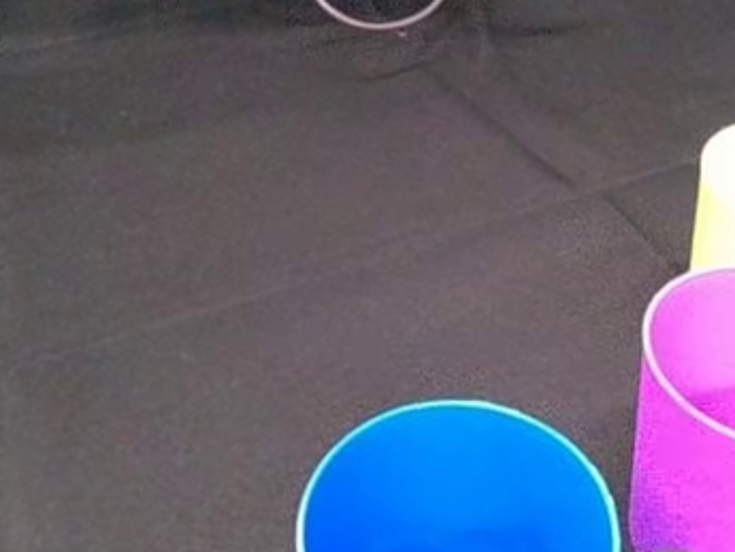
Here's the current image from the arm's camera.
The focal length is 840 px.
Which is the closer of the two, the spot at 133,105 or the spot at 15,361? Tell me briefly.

Closer: the spot at 15,361

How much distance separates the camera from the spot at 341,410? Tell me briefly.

The depth is 293 mm.

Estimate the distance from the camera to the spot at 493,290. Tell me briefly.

It's roughly 337 mm from the lens.

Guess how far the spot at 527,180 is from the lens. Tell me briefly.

I'd estimate 395 mm.

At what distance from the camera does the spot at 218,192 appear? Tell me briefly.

394 mm, roughly.

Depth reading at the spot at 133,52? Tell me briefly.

506 mm from the camera.

